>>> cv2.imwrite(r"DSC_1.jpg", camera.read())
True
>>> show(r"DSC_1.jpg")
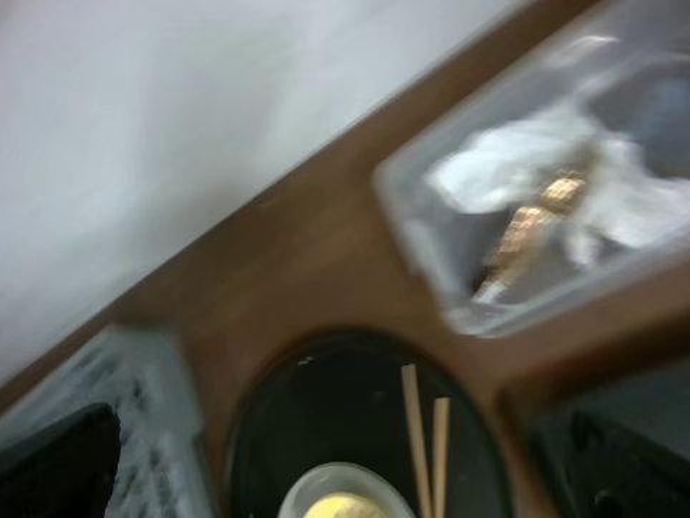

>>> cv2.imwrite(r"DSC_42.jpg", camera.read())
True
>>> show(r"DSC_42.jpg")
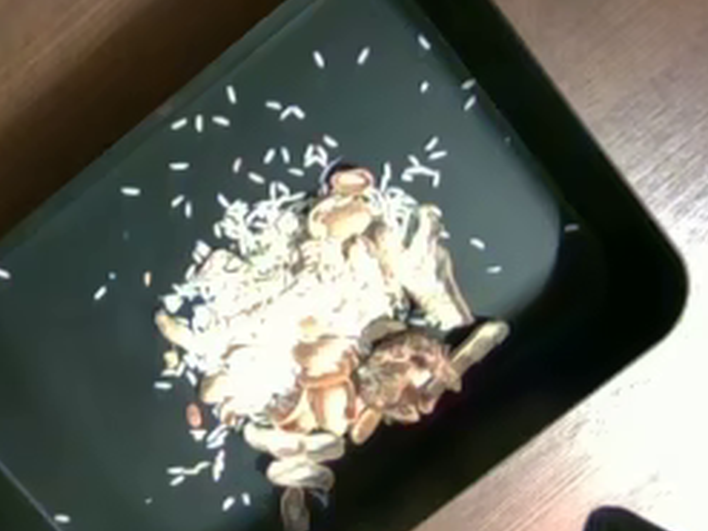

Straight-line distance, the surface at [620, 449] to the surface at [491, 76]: 17.2 centimeters.
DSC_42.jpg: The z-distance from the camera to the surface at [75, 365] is 37.2 centimeters.
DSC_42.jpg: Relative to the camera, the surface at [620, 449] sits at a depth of 43.8 centimeters.
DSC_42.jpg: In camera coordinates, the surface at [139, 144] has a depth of 35.9 centimeters.
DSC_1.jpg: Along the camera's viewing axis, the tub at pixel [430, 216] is 51.6 centimeters out.
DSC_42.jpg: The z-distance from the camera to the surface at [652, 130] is 41.3 centimeters.
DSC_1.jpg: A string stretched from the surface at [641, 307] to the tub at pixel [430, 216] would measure 21.8 centimeters.
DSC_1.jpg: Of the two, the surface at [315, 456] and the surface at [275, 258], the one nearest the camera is the surface at [315, 456].
